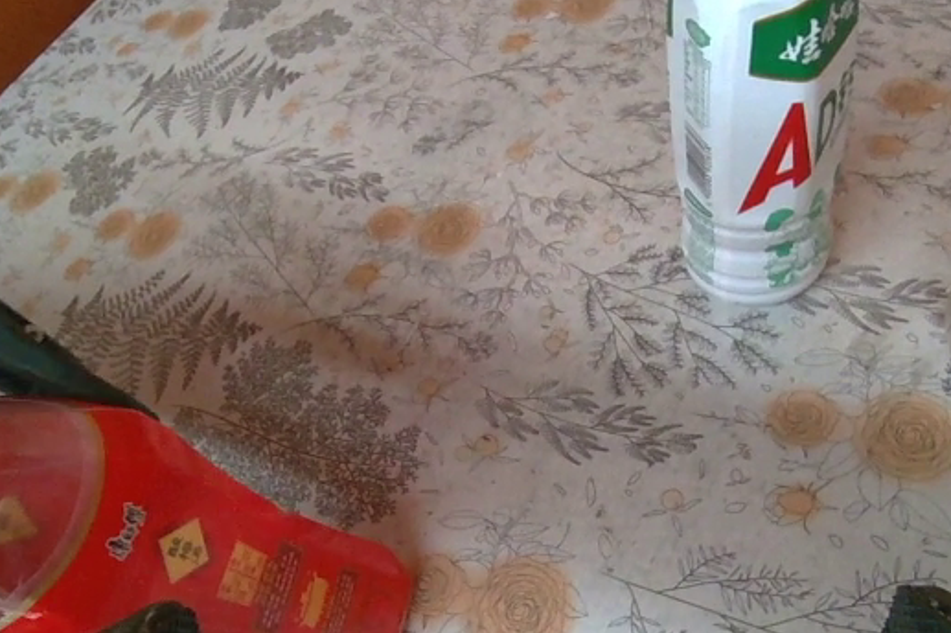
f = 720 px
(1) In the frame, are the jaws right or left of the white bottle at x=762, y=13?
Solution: left
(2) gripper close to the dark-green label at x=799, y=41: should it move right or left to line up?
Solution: right
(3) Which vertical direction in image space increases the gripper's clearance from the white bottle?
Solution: down
